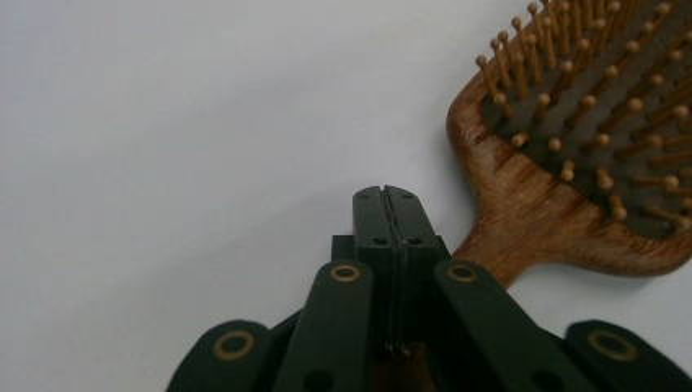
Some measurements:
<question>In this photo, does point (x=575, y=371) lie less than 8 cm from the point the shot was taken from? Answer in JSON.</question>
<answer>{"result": true}</answer>
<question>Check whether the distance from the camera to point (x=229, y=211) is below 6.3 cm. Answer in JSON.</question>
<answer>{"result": false}</answer>
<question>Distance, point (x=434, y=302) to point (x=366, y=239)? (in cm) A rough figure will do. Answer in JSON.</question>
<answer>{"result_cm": 2}</answer>
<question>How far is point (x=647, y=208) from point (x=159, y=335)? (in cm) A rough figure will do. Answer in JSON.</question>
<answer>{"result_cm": 14}</answer>
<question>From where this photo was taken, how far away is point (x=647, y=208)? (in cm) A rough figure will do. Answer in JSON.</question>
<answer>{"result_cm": 9}</answer>
